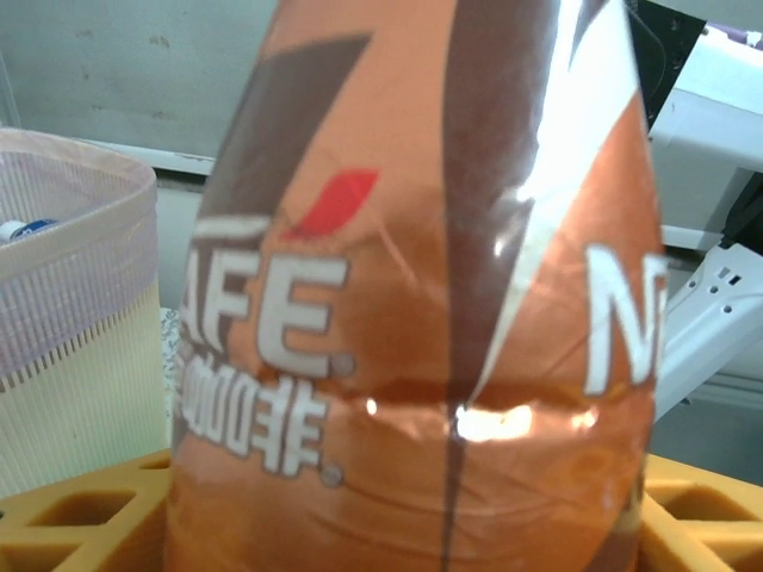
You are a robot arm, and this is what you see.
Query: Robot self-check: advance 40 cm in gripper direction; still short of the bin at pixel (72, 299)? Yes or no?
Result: no
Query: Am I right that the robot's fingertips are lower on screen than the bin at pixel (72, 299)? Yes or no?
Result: yes
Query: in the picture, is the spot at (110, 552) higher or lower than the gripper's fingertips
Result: lower
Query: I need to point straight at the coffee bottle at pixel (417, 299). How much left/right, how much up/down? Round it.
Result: 0 cm right and 5 cm up
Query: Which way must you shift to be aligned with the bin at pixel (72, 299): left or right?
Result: left
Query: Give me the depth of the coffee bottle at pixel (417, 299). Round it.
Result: 5 cm
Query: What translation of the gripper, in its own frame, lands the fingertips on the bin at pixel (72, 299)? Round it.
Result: 22 cm left, 8 cm down and 22 cm forward
